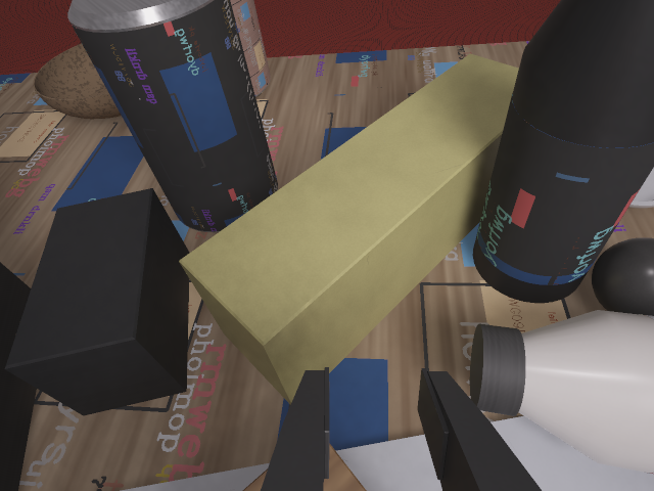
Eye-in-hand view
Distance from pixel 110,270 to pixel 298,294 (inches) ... 3.2in
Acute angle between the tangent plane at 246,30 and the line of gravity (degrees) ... 0 deg
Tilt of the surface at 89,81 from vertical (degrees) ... 56 deg
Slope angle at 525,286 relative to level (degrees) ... 89 deg
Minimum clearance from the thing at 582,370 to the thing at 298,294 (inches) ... 1.5in
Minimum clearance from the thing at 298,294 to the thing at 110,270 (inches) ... 0.7in
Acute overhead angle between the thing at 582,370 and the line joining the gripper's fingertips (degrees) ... 12 deg
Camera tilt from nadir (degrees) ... 40 deg
